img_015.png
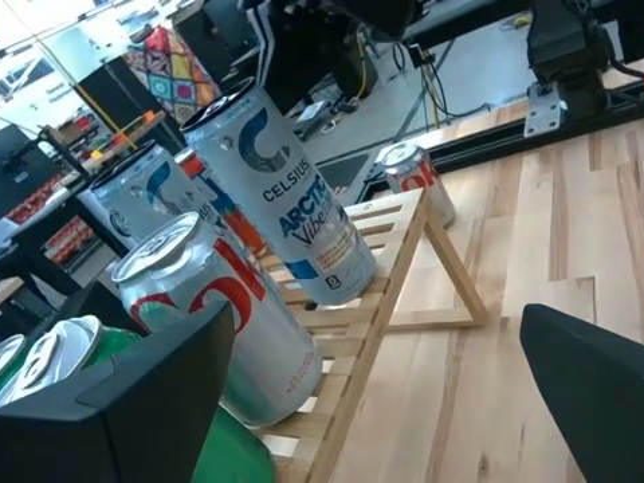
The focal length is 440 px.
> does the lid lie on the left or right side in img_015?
left
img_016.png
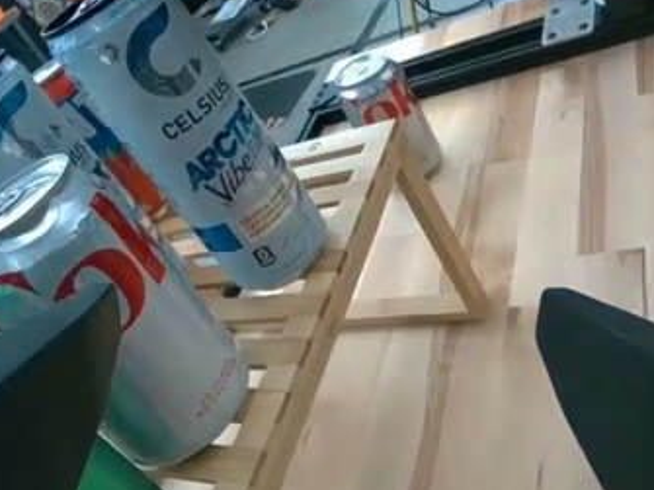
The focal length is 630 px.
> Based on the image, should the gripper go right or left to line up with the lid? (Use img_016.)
left
